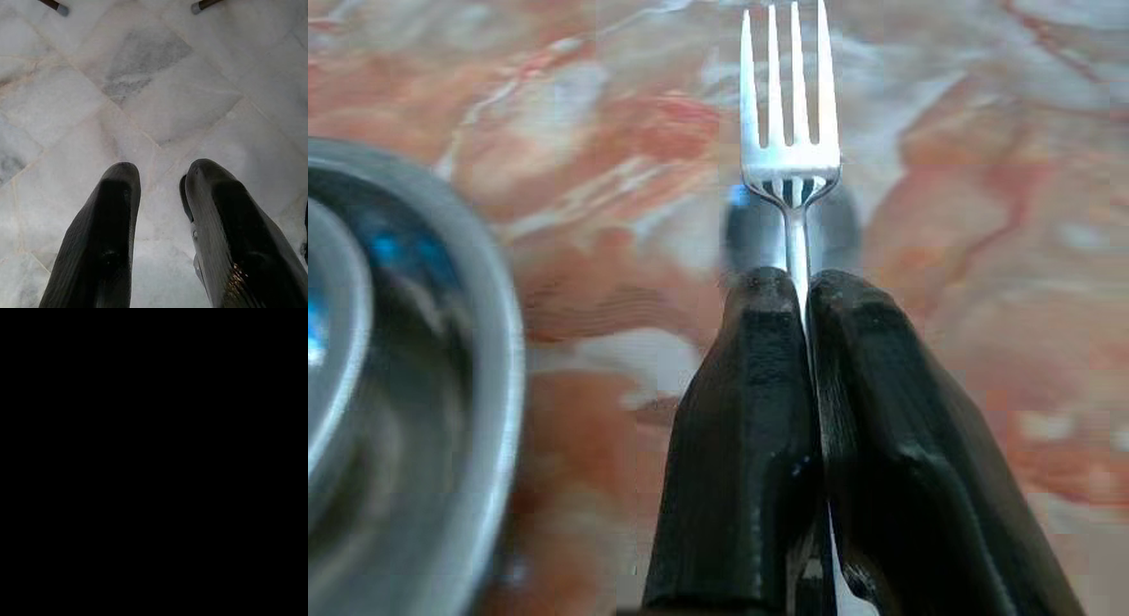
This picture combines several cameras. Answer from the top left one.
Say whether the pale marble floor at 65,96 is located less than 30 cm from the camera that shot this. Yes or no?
No.
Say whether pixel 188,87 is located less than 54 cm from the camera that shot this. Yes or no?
No.
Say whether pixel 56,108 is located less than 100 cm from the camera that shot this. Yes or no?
Yes.
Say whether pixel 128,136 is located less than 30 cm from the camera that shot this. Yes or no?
No.
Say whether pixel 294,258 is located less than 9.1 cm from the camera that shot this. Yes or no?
Yes.
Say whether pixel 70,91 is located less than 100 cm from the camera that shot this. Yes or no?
Yes.
